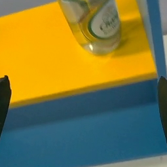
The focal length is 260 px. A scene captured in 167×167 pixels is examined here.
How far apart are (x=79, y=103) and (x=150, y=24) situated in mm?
421

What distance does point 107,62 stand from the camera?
33.5 cm

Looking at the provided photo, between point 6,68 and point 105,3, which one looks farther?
point 6,68

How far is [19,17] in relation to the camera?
45.8 cm

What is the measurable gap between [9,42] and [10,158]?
0.307 m

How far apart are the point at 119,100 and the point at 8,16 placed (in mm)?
311

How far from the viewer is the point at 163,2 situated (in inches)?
24.19

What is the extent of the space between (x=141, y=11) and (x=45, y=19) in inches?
7.14

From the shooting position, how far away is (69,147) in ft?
1.923

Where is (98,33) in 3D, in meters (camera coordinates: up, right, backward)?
(0.061, 0.018, -0.304)

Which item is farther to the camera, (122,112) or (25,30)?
(122,112)

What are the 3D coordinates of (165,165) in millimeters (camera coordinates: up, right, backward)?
(-156, 159, -510)

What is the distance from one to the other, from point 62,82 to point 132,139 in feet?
0.895

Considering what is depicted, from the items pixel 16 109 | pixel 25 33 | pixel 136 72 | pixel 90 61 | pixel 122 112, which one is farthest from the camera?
pixel 16 109

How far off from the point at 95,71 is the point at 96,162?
28.0 centimetres

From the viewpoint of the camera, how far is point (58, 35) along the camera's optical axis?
0.398 metres

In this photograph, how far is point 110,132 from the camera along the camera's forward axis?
0.575 meters

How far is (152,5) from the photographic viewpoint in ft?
0.727

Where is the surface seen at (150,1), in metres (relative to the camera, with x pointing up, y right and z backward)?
(0.072, 0.059, -0.218)

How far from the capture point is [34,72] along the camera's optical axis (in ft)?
1.204

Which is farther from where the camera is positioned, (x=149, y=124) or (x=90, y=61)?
(x=149, y=124)

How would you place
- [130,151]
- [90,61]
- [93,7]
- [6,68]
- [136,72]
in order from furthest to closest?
[130,151], [6,68], [90,61], [136,72], [93,7]

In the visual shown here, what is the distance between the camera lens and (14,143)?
0.635 metres
